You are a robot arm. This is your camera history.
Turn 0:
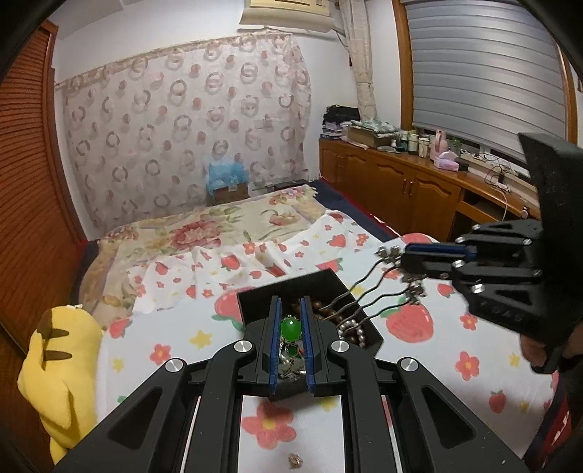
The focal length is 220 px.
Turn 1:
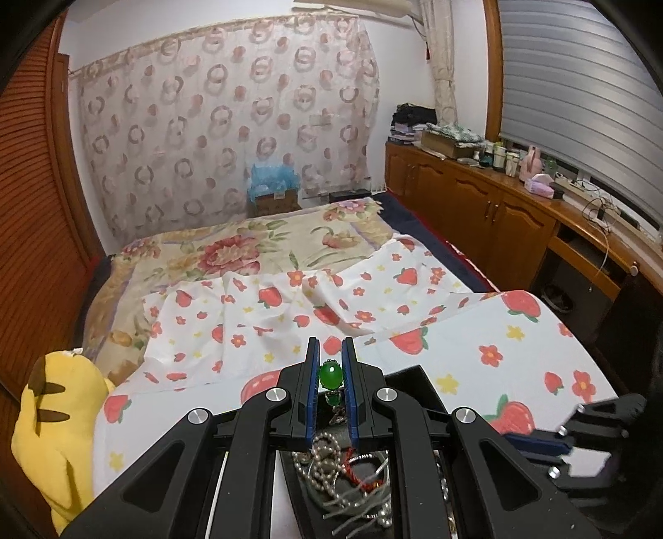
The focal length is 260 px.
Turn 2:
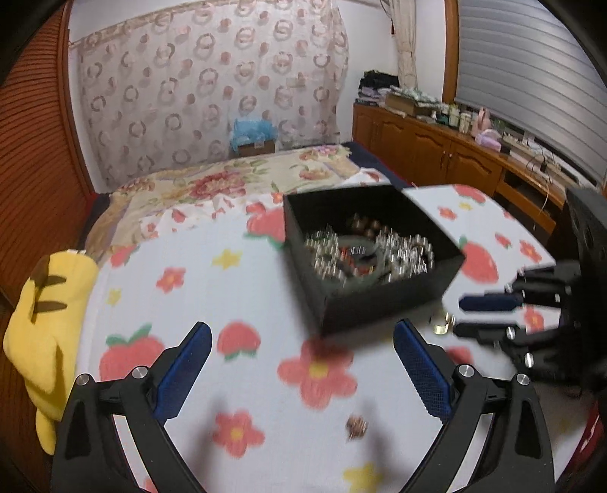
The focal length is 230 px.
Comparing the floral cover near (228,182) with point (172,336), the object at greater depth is the floral cover near (228,182).
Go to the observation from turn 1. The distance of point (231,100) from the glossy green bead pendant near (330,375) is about 1.915m.
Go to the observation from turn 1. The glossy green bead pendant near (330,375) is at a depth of 0.111m.
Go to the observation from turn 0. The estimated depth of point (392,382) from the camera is 0.064m.
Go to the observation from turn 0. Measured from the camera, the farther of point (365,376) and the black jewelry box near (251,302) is the black jewelry box near (251,302).
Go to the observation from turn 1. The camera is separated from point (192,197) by 1.631m.
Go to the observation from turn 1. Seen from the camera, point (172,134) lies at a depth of 1.296m.
